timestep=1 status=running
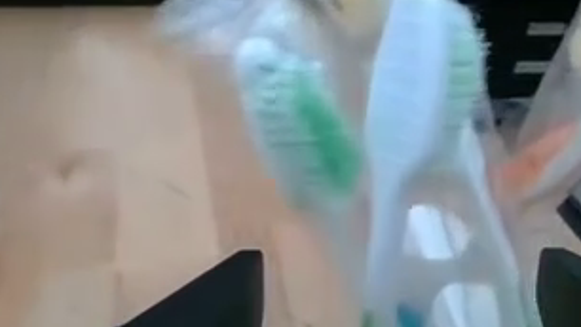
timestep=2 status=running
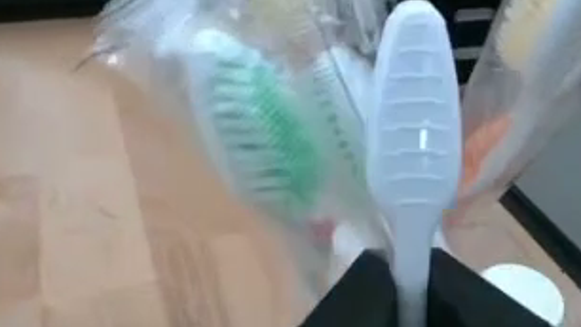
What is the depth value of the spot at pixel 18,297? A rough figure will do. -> Roughly 27 cm.
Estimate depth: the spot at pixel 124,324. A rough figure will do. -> Roughly 26 cm.
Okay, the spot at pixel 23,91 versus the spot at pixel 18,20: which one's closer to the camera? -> The spot at pixel 23,91.
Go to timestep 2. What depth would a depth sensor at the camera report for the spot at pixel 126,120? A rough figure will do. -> Roughly 39 cm.
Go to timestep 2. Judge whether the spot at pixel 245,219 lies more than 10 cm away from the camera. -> Yes.
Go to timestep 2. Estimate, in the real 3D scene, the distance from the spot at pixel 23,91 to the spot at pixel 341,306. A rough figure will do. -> Roughly 39 cm.
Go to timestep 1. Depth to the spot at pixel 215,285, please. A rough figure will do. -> Roughly 9 cm.
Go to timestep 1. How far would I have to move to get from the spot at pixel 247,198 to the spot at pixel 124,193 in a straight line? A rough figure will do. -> Roughly 6 cm.
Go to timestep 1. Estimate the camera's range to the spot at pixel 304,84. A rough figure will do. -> Roughly 10 cm.
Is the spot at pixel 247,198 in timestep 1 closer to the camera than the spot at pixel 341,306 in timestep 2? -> No.
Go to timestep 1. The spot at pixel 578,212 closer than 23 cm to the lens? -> No.
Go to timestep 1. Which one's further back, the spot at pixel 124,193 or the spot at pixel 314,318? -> The spot at pixel 124,193.
